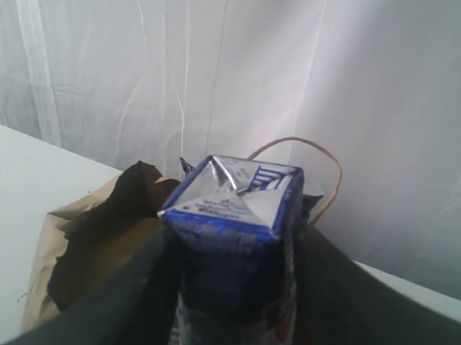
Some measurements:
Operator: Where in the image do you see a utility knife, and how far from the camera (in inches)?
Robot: I can't answer that: there isn't a utility knife in the photo.
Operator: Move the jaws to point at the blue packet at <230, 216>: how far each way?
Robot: Adjust 0.0 in right and 0.8 in up.
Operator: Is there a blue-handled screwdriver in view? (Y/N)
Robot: N
